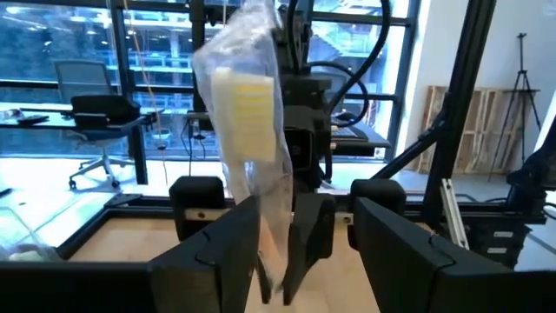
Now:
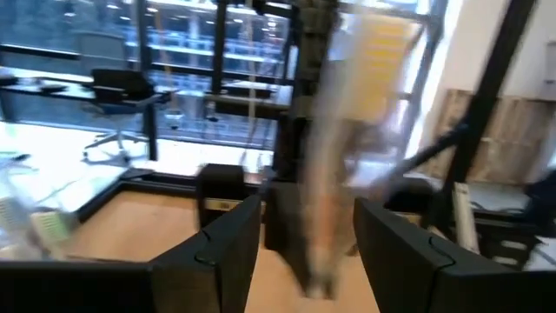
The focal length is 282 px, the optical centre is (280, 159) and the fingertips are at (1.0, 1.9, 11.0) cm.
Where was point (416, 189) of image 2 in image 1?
[396, 190]
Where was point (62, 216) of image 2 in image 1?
[45, 252]
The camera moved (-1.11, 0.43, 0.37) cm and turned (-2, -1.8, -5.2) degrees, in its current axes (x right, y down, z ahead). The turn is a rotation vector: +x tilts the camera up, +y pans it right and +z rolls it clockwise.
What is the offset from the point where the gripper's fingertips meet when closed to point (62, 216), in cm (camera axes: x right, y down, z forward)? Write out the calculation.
Same point in image 1: (45, 252)
Lens distortion: small
With the camera's turn undone = (45, 252) rotated by (2, 1.8, 5.2) degrees = (55, 219)
Parallax in x = 55 − 62 = -7 px, too small to triangulate
Depth by eye ≈ 23.9 cm
Right of the camera ≈ -18.7 cm
Down from the camera ≈ 4.9 cm
From the fingertips = (right, down, depth) − fingertips = (-18.7, 4.9, 23.9) − (1.0, 1.9, 11.0) = (-19.7, 3.0, 12.9) cm
Would the fingertips close on that exact spot? no
